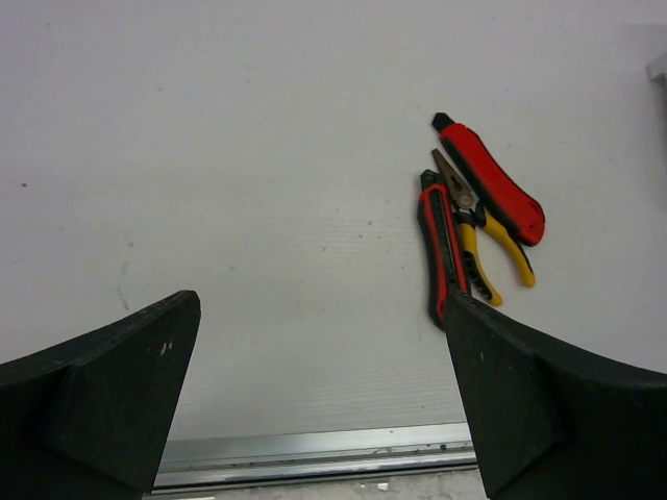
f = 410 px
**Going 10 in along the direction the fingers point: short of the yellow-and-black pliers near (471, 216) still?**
no

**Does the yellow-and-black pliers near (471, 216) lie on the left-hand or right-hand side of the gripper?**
right

